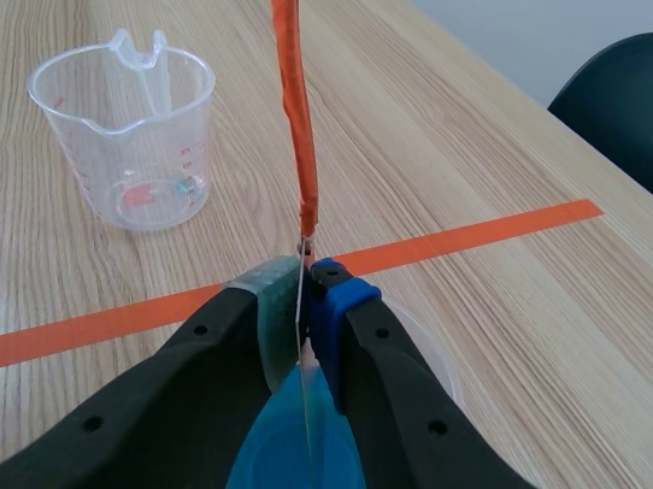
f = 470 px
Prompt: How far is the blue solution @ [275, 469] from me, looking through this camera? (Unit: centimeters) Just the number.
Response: 20.6

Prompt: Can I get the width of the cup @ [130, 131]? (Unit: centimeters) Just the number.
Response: 9.0

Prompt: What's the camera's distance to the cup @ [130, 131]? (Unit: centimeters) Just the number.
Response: 22.8

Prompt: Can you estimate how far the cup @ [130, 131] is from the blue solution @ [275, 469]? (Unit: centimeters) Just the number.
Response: 17.3

